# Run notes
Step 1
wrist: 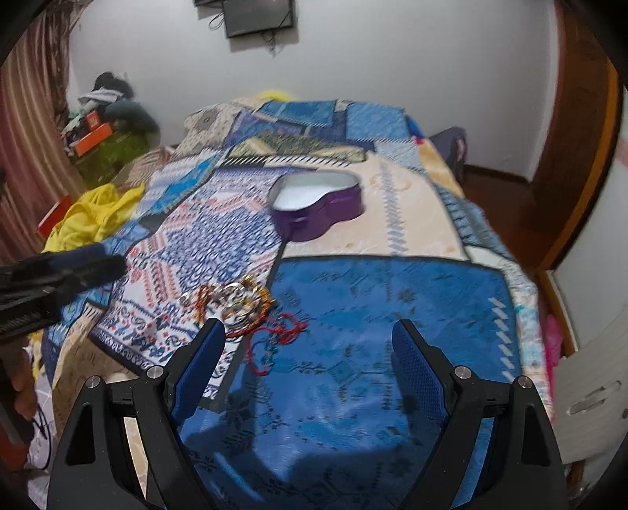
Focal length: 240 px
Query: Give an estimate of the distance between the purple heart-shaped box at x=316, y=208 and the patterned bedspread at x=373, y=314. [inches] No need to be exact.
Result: 4 inches
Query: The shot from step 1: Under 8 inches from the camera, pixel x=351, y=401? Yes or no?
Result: yes
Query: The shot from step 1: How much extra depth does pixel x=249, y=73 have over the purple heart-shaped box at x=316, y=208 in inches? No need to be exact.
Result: 36 inches
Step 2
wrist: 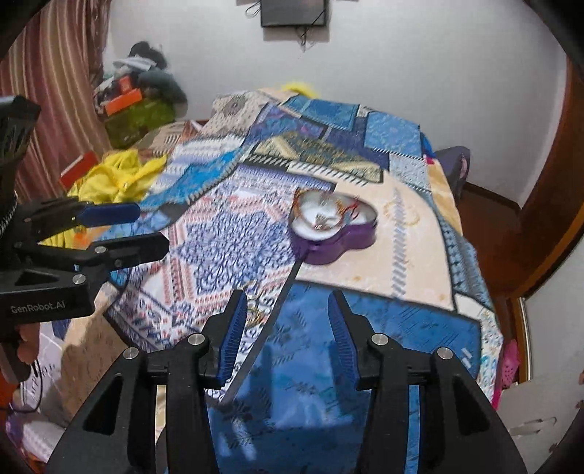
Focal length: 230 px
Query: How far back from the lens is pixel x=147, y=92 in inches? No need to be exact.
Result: 45 inches
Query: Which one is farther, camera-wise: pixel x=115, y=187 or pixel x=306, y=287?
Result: pixel x=115, y=187
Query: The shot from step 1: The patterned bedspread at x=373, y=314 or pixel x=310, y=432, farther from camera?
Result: the patterned bedspread at x=373, y=314
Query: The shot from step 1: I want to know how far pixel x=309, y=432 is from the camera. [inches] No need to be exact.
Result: 4 inches
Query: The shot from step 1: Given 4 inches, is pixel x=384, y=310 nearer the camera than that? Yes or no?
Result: no
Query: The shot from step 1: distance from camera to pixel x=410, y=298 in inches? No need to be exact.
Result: 6 inches
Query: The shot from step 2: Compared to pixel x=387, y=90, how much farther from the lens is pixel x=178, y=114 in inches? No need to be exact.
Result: 19 inches
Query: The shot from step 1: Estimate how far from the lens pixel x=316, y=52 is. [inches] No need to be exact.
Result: 40 inches
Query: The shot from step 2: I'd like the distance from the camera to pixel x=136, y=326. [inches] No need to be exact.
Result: 6 inches
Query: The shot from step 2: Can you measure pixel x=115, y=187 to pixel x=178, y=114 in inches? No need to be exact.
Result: 56 inches
